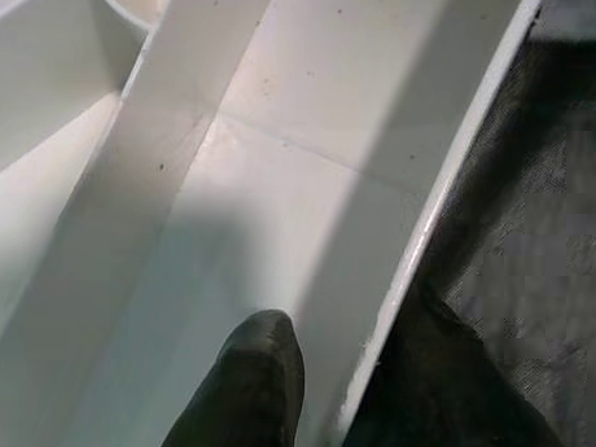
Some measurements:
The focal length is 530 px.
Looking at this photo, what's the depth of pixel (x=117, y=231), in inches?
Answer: 5.3
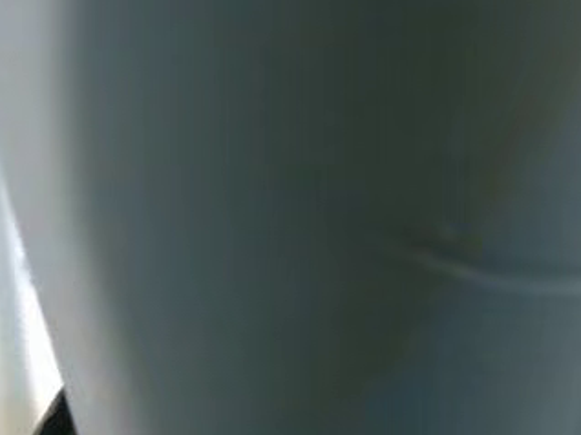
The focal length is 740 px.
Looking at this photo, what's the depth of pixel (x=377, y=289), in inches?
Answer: 1.9
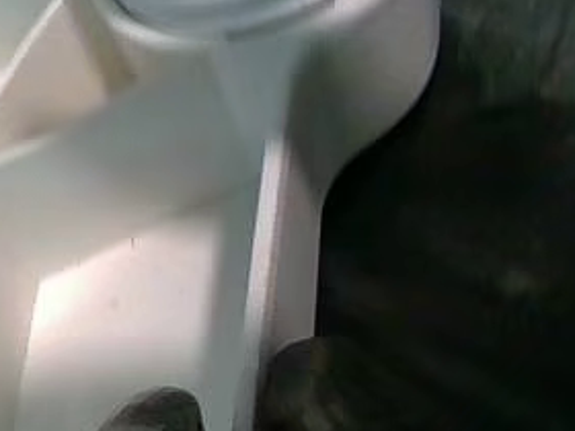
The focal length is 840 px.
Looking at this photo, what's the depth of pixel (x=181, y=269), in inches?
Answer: 5.6
